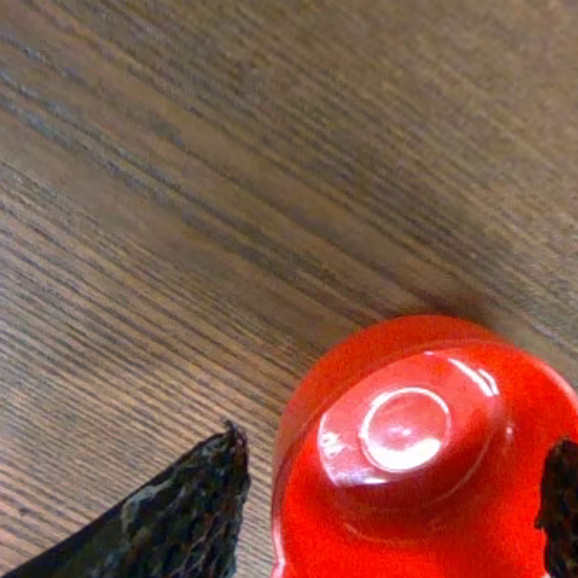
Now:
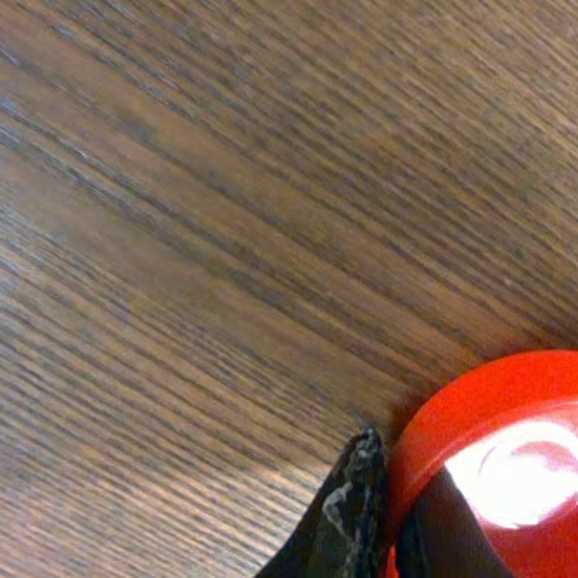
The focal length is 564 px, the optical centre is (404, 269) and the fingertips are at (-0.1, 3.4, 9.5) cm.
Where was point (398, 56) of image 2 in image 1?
[379, 69]
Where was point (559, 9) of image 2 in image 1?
[512, 29]
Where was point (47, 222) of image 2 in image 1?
[91, 206]
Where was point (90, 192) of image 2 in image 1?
[127, 182]
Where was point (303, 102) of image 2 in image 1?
[301, 107]
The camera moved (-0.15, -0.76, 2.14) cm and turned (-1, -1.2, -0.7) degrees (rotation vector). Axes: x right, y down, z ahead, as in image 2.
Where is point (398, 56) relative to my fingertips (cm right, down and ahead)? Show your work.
Same point in image 1: (379, 69)
Lens distortion: small
Corrected for the turn = (379, 69) rotated by (1, 1.2, 0.7) degrees = (393, 58)
Shift in x = 393 - 398 = -5 px, too small to triangulate
Depth by eye ≈ 10.3 cm
Right of the camera = (x - centre x) · depth / focal length = (398 - 404) · 10.3 / 564 = -0.1 cm
Down from the camera = (y - centre y) · depth / focal length = (56 - 269) · 10.3 / 564 = -3.9 cm
From the fingertips = (right, down, depth) - fingertips = (-0.1, -3.9, 10.3) - (-0.1, 3.4, 9.5) = (0.0, -7.3, 0.8) cm
Between the fingers? no
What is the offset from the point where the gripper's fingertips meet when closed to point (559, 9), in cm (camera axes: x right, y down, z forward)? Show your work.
Same point in image 1: (512, 29)
Lens distortion: small
Corrected for the turn = (512, 29) rotated by (1, 1.2, 0.7) degrees = (528, 18)
Shift in x = 528 - 559 = -31 px
Pixels from centre = 528 - 404 = 124 px
Depth = (focal length · move right - pixels from centre · move ahead) / shift = (564 · (-0.15) - 124 · 2.14) / (-31) = (-84.6 - 265.36) / (-31) = -349.96 / (-31) = 11.3 cm
Right of the camera = (x - centre x) · depth / focal length = (559 - 404) · 11.3 / 564 = 3.1 cm
Down from the camera = (y - centre y) · depth / focal length = (9 - 269) · 11.3 / 564 = -5.2 cm
From the fingertips = (right, down, depth) - fingertips = (3.1, -5.2, 11.3) - (-0.1, 3.4, 9.5) = (3.2, -8.6, 1.8) cm
Between the fingers? no
